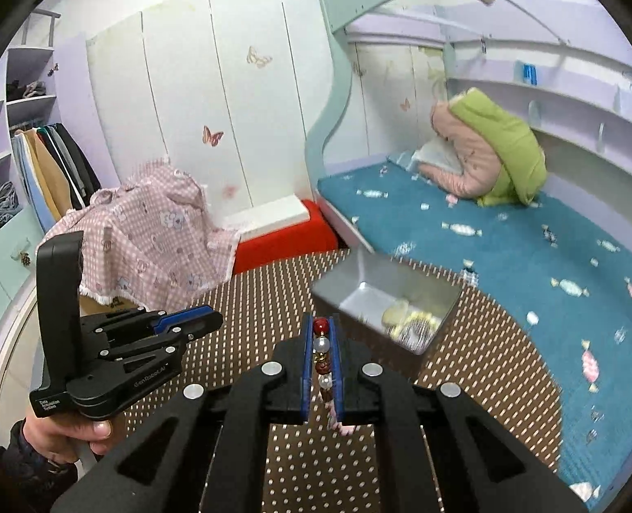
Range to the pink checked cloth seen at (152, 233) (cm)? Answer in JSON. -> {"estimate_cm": 82.9}
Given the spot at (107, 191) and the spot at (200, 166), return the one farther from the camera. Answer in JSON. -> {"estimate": "spot at (200, 166)"}
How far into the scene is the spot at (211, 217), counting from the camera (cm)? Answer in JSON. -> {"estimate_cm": 121.2}
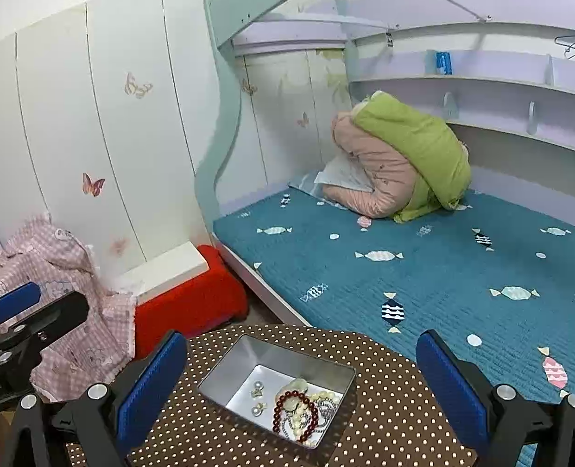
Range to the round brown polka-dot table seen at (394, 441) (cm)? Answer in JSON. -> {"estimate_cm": 22.2}
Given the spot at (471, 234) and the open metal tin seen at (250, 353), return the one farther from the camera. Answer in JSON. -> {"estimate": "spot at (471, 234)"}
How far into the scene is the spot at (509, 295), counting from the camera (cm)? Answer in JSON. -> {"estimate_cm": 66.2}
